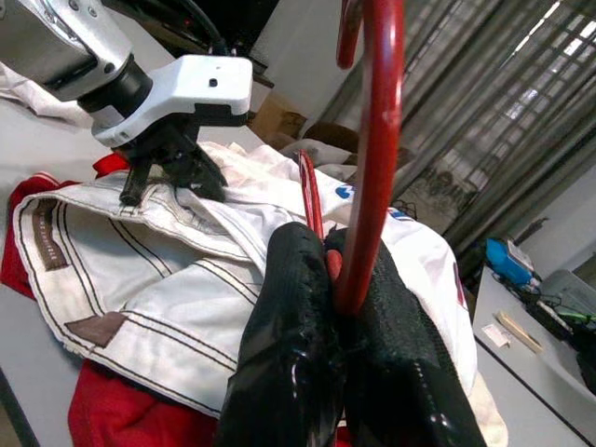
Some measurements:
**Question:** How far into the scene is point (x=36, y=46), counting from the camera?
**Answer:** About 20.9 centimeters.

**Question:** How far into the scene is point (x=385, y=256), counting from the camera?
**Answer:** About 7.7 centimeters.

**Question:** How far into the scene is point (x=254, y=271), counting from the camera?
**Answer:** About 27.6 centimeters.

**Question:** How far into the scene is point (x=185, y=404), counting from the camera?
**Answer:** About 21.3 centimeters.

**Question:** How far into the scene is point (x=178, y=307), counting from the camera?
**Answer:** About 24.2 centimeters.

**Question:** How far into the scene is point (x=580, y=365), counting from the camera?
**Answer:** About 102.7 centimeters.

